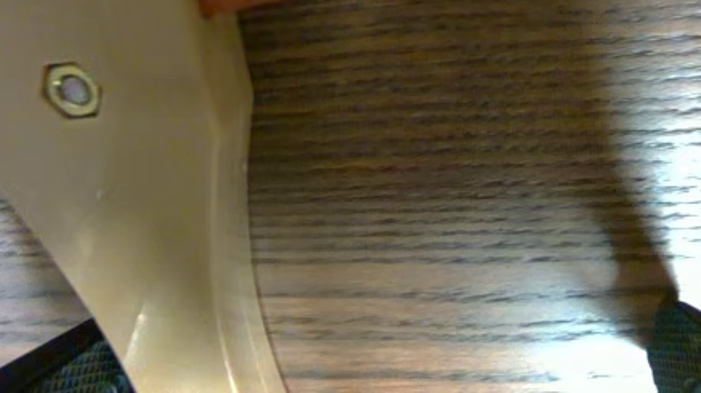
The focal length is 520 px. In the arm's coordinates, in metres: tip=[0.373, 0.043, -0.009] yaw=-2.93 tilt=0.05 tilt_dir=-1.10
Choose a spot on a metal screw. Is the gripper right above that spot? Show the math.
Metal screw: pixel (71, 87)
Spot straight below the gripper: (398, 318)
Gap right in the picture ~ -0.042 m
Gap up in the picture ~ 0.048 m
Picture right, in the arm's axes = (cos(yaw), sin(yaw)) = (cos(-2.93), sin(-2.93)) = (-0.978, -0.210)
Picture up, in the arm's axes = (-sin(yaw), cos(yaw)) = (0.210, -0.978)
Move = gap right * picture right + gap up * picture up = -0.042 * (-0.978, -0.210) + 0.048 * (0.210, -0.978) = (0.051, -0.038) m
New position = tip + move = (0.373, 0.043) + (0.051, -0.038) = (0.424, 0.005) m
Distance to move = sqrt(0.051**2 + (-0.038)**2) = 0.064 m
Lined up (within 0.02 m)? 0.064 >= 0.02, so no
